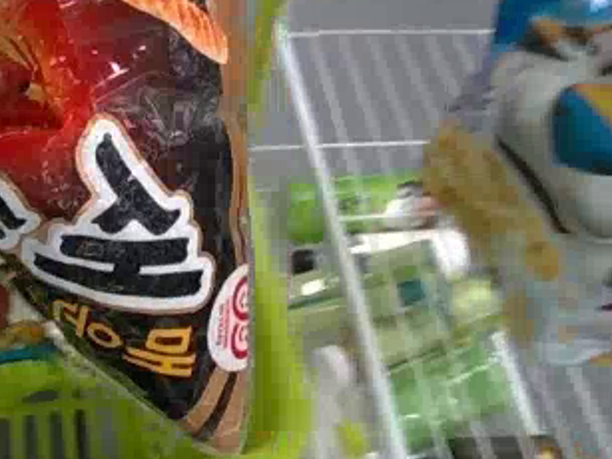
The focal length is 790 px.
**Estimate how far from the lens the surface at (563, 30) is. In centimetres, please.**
Roughly 43.7 cm.

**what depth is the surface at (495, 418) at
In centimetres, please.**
Maybe 71.8 cm.

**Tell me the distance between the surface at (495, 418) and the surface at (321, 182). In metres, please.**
About 0.316 m apart.

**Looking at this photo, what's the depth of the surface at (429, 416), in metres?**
Roughly 0.697 m from the viewpoint.

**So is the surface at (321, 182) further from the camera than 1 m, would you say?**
No.

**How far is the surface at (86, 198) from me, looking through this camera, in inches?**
Its depth is about 5.9 in.

